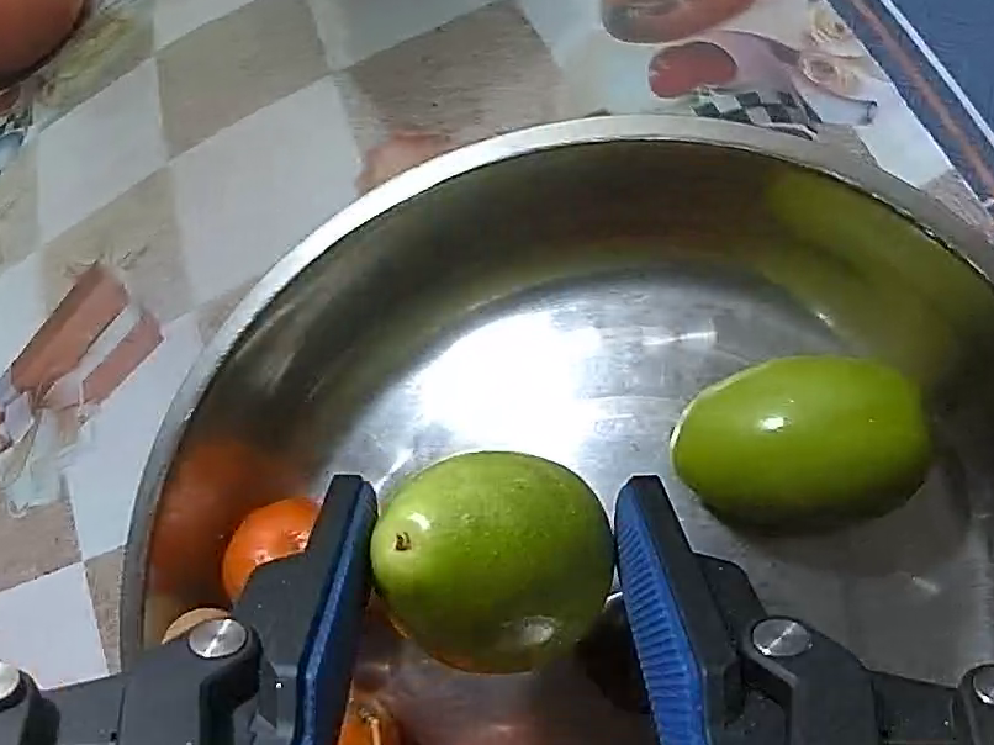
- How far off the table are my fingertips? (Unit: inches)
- About 2.1 inches.
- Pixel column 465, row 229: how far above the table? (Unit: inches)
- About 0.8 inches.
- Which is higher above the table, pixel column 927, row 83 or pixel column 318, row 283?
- Pixel column 318, row 283.
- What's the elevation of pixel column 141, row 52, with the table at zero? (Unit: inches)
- About 0.0 inches.
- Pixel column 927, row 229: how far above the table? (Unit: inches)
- About 1.3 inches.
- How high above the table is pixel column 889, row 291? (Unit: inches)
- About 0.7 inches.
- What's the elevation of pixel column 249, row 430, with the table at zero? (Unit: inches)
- About 0.7 inches.
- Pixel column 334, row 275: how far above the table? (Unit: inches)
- About 1.0 inches.
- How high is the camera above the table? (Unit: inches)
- About 7.2 inches.
